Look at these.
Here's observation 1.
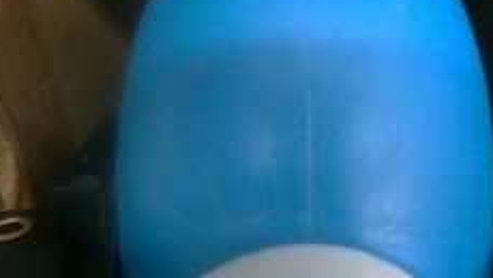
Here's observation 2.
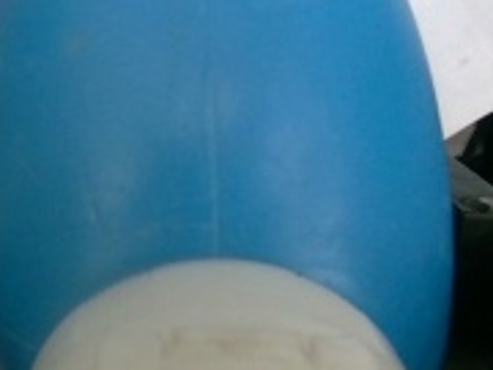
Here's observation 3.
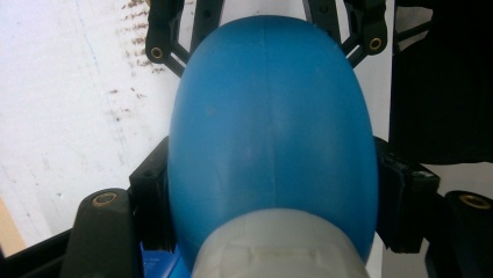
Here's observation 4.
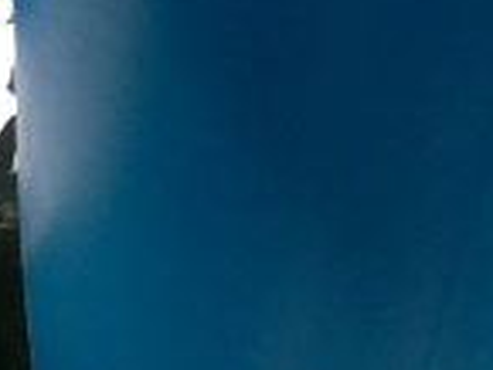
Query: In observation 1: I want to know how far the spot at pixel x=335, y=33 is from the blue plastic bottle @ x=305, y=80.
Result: 0.8 centimetres.
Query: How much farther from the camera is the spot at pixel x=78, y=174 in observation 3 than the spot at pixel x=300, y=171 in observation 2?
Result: 25.0 centimetres.
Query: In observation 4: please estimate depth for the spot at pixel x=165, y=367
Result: 6.0 centimetres.
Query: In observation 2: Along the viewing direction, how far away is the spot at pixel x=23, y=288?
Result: 6.7 centimetres.
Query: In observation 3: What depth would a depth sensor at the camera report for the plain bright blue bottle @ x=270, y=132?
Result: 6.5 centimetres.
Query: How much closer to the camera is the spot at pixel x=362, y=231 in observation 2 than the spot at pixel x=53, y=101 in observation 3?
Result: 21.8 centimetres.
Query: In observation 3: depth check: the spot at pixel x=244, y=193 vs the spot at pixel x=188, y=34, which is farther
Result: The spot at pixel x=188, y=34.
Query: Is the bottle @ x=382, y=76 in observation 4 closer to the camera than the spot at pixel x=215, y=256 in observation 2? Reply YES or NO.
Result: YES.
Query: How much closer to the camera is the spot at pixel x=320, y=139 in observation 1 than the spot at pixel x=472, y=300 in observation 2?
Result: 2.4 centimetres.
